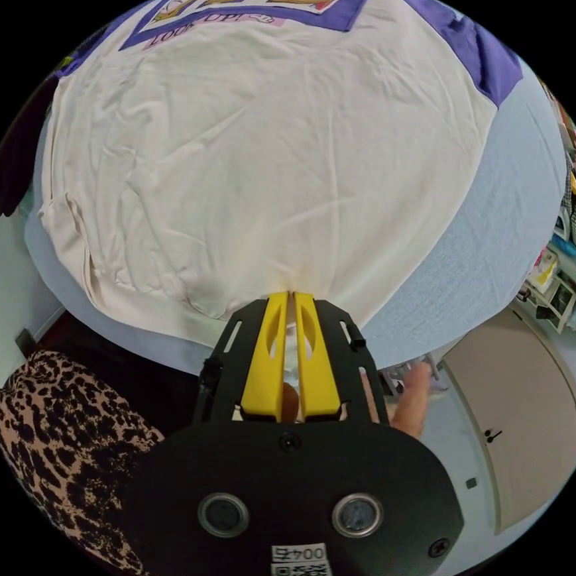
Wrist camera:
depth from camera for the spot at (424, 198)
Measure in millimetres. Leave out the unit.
155
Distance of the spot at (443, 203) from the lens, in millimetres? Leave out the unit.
153
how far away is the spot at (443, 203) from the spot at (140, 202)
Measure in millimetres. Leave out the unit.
337
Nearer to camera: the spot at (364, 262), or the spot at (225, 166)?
spot at (225, 166)
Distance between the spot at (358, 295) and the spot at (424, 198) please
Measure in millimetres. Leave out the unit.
138
